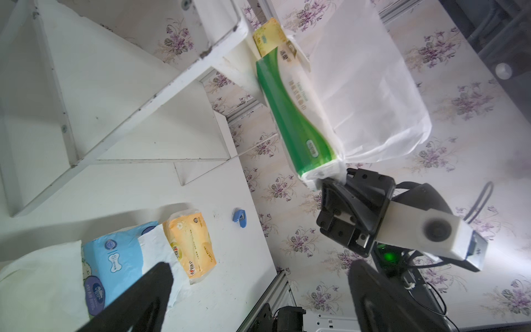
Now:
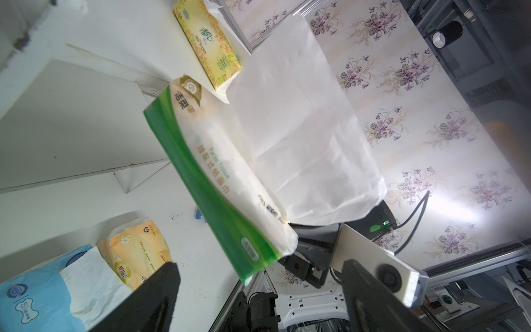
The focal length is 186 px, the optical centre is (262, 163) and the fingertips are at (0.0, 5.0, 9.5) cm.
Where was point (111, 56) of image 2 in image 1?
[237, 66]
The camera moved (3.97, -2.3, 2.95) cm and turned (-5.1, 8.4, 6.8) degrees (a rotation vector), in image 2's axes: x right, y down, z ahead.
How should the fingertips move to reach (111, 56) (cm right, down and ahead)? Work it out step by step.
Same point in image 1: (237, 66)
Lens distortion: small
Without the rotation = (237, 66) rotated by (5.1, -8.4, -6.8) degrees = (193, 45)
Disparity in x = 193 - 111 = 82 px
Pixels from centre = 193 - 262 = -69 px
Depth = (focal length * move right - pixels from centre * move ahead) / disparity = (186 * 3.97 - (-69) * 2.95) / 82 = (738.42 - (-203.55)) / 82 = 941.97 / 82 = 11.5 cm
Right of the camera ~ -9.3 cm
Down from the camera ~ -6.2 cm
From the fingertips = (right, down, depth) - fingertips = (-9.3, -6.2, 11.5) - (0.0, 5.0, 9.5) = (-9.3, -11.2, 2.0) cm
Between the fingers? no
